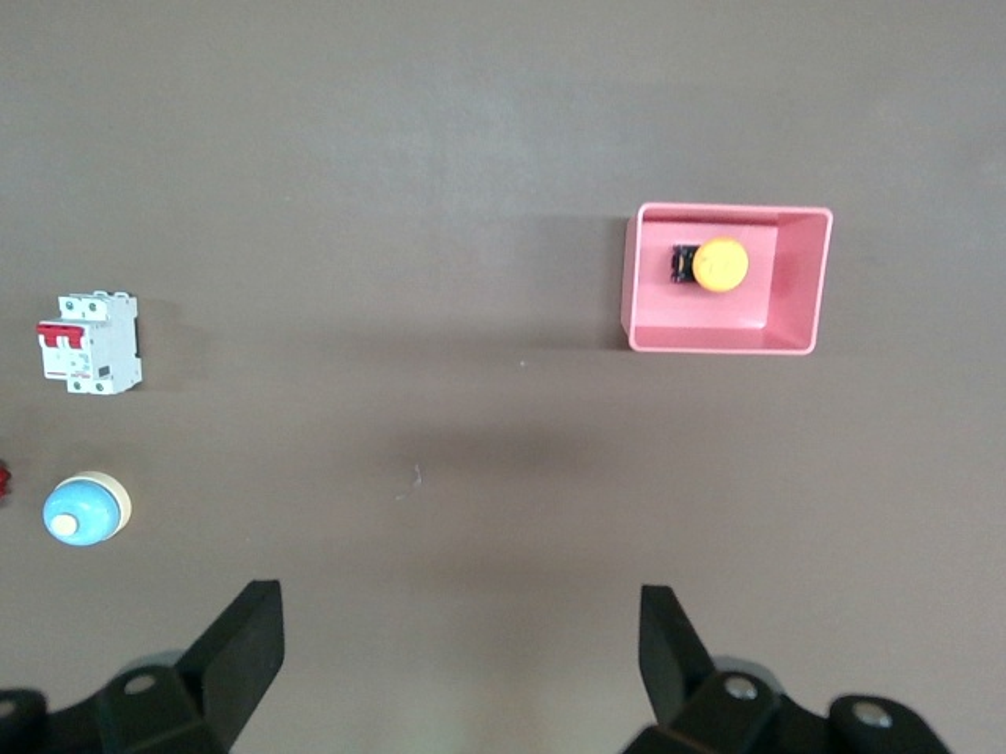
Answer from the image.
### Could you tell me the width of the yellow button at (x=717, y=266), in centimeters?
Around 4 cm, I'd say.

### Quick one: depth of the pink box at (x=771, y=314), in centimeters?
Estimated at 52 cm.

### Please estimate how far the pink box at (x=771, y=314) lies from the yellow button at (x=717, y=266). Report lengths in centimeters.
I get 12 cm.

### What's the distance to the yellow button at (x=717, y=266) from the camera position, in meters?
The yellow button at (x=717, y=266) sits about 0.44 m away.

